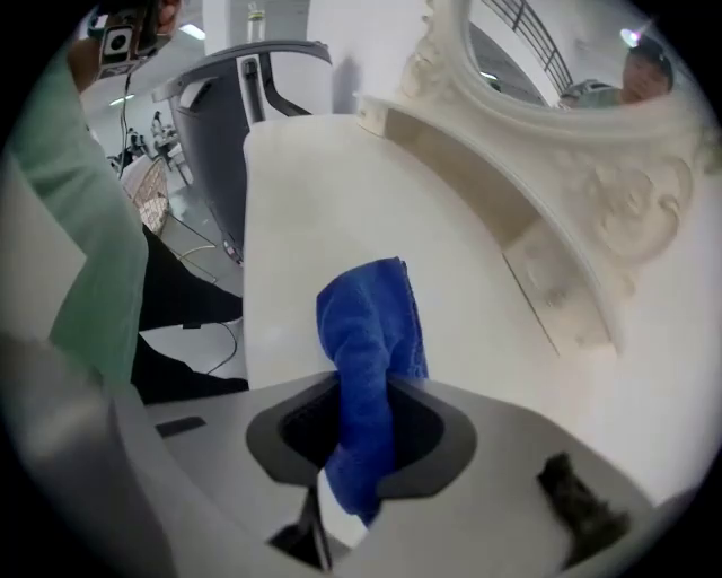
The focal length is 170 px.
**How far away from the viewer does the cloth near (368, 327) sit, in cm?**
I'd estimate 10.1 cm.

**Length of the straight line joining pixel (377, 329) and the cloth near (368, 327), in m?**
roughly 0.006 m

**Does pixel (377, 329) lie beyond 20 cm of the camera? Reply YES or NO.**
NO

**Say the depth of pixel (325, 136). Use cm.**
Roughly 31.7 cm.

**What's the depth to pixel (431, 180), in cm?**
Roughly 26.5 cm from the viewpoint.

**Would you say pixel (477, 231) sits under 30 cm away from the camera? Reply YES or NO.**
YES

